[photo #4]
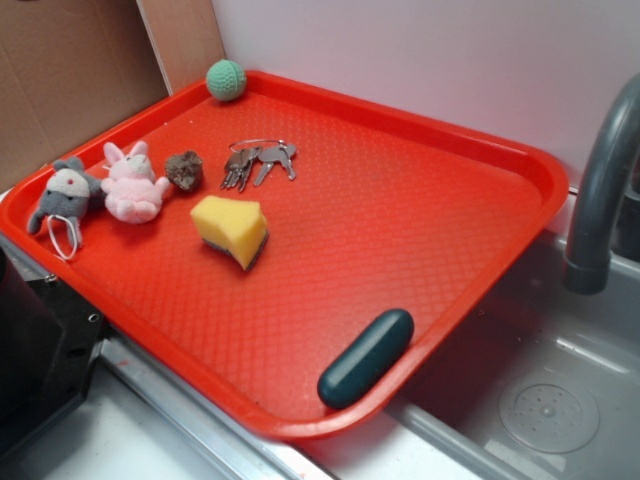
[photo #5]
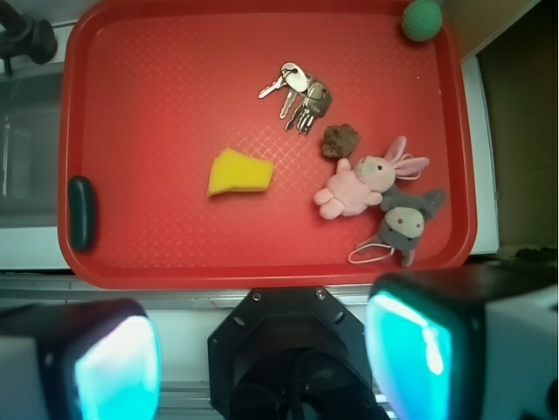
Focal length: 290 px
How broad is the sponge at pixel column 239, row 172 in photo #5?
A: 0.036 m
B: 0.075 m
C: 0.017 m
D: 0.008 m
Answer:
A
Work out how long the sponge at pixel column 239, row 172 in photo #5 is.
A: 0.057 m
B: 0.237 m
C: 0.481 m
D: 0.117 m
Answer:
A
